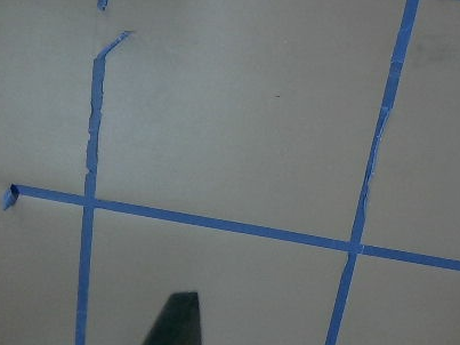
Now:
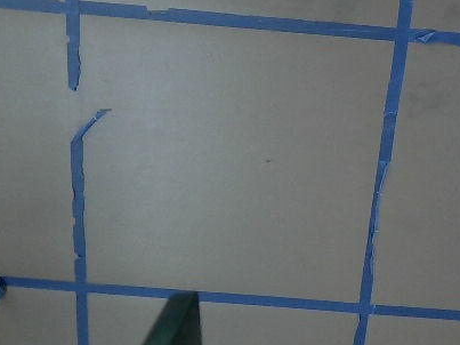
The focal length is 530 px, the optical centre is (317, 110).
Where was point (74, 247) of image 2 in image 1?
[87, 162]
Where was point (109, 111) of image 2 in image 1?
[132, 33]
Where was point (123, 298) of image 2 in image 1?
[128, 216]
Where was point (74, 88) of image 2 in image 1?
[103, 8]
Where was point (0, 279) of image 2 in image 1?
[13, 187]
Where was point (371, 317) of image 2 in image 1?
[360, 256]
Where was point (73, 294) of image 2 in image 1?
[81, 208]
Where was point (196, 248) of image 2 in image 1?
[202, 174]
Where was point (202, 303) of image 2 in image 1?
[202, 228]
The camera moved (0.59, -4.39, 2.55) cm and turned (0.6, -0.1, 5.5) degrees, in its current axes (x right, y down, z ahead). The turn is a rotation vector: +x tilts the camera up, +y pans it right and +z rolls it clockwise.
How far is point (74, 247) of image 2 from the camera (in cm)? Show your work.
In image 1: (87, 162)
Lens distortion: small
Corrected for the turn = (87, 162) rotated by (-0.6, 0.1, -5.5) degrees = (94, 189)
Disparity in y = 189 - 247 = -58 px
Pixels from centre = 189 - 110 = 79 px
Depth = (focal length × move down - pixels from centre × move ahead) / disparity = (530 × (-4.39) - 79 × 2.55) / (-58) = (-2326.7 - 201.45) / (-58) = -2528.15 / (-58) = 43.6 cm
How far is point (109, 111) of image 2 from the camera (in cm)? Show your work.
In image 1: (132, 33)
Lens distortion: small
Corrected for the turn = (132, 33) rotated by (-0.6, 0.1, -5.5) degrees = (127, 57)
Disparity in y = 57 - 111 = -54 px
Pixels from centre = 57 - 110 = -53 px
Depth = (focal length × move down - pixels from centre × move ahead) / disparity = (530 × (-4.39) - (-53) × 2.55) / (-54) = (-2326.7 - (-135.15)) / (-54) = -2191.55 / (-54) = 40.6 cm
